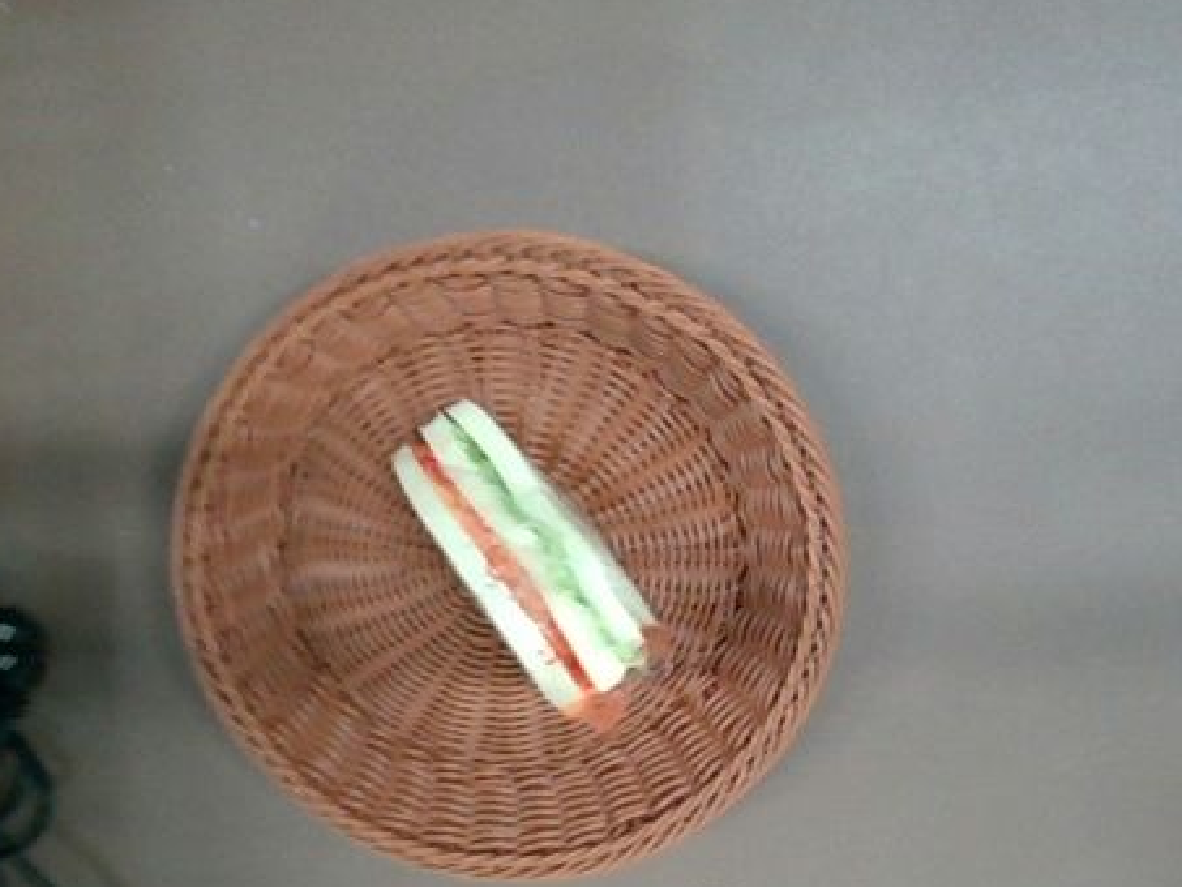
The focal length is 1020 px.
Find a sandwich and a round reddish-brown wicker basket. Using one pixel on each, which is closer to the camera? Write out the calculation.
Sandwich: at (530, 567), depth ≈ 39.4 cm
Round reddish-brown wicker basket: at (243, 619), depth ≈ 47.1 cm
Compare the depths: 39.4 < 47.1
Closer: sandwich
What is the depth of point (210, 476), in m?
0.432
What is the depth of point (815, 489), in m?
0.419
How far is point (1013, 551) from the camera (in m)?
0.481
